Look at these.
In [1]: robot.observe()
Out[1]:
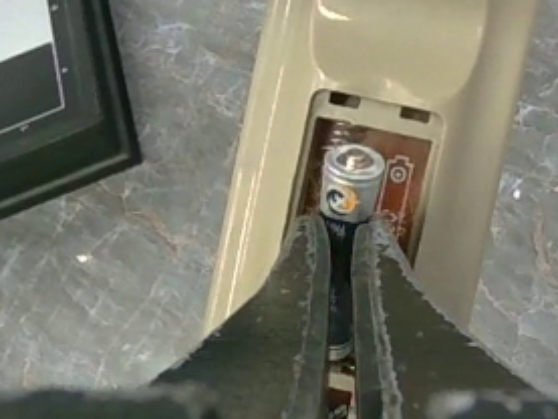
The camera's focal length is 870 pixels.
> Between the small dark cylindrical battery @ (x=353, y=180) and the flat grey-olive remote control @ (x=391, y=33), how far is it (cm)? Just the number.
2.7
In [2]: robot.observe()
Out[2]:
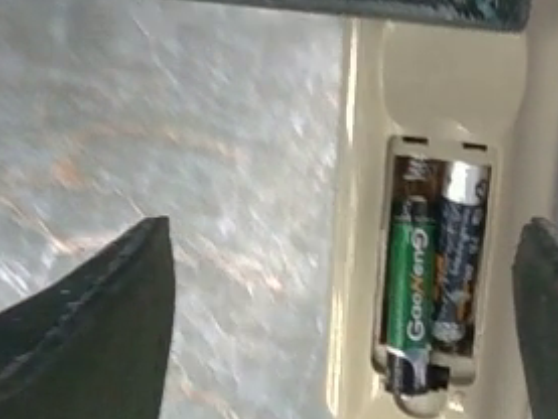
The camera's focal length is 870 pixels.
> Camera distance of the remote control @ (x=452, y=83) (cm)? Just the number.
17.5
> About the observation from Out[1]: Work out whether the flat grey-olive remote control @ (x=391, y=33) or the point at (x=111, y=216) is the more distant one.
point at (x=111, y=216)
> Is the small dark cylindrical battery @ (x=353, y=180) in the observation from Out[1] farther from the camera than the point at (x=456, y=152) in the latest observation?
No.
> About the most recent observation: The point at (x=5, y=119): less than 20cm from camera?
No.
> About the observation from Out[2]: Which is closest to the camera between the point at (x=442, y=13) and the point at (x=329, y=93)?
point at (x=442, y=13)
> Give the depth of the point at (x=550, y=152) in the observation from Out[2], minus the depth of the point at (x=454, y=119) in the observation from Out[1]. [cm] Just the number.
2.8
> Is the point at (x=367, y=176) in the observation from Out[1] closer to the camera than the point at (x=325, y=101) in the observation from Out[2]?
Yes.
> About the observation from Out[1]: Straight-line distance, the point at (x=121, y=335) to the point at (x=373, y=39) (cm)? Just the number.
23.2
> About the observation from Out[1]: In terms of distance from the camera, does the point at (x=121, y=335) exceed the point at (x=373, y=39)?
Yes.
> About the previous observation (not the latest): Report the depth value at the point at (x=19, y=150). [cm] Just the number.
35.9
